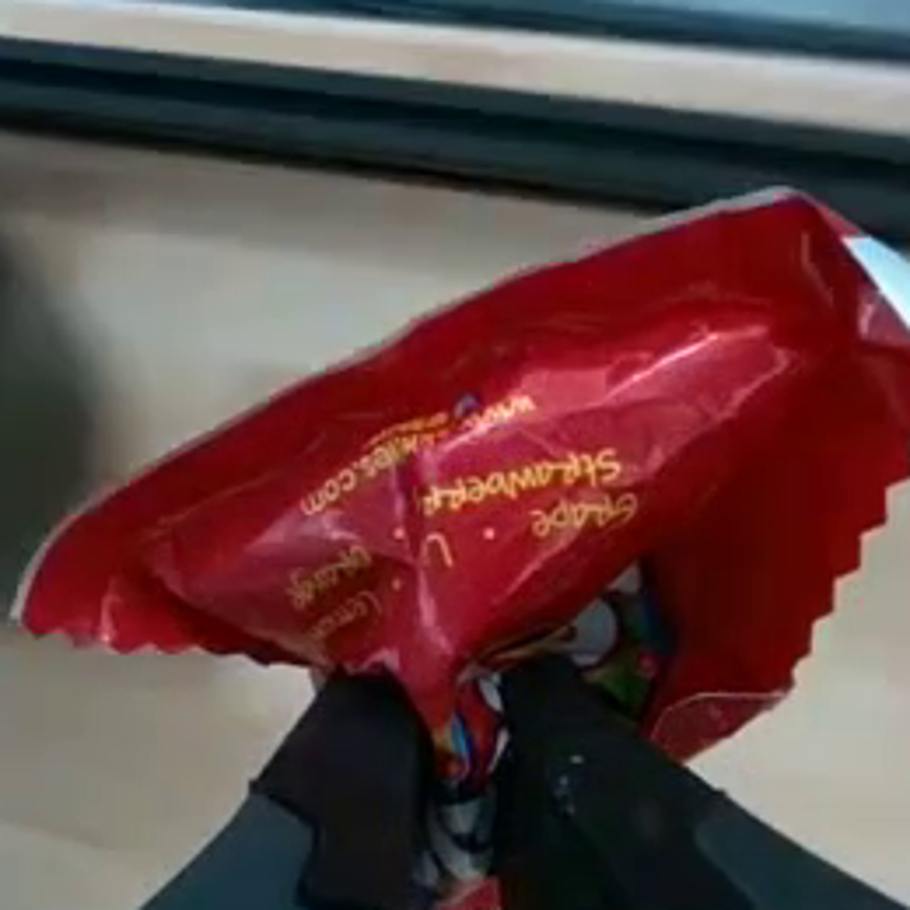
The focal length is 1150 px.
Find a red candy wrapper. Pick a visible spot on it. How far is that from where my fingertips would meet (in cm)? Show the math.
Where the fingertips would meet: pixel (487, 719), depth: about 10.9 cm
Red candy wrapper: pixel (579, 477), depth: about 9.3 cm
Forward = object depth - fingertip depth = 9.3 - 10.9 = -1.6 cm
Right of the fingertips: about 0.6 cm
Down from the fingertips: about -2.2 cm
Straight-line distance = sqrt(forward^2 + right^2 + down^2) = sqrt((-1.6)^2 + 0.6^2 + (-2.2)^2) = 2.8 cm
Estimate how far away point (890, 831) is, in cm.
24.6
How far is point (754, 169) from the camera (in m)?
0.257
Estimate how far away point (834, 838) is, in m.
0.249
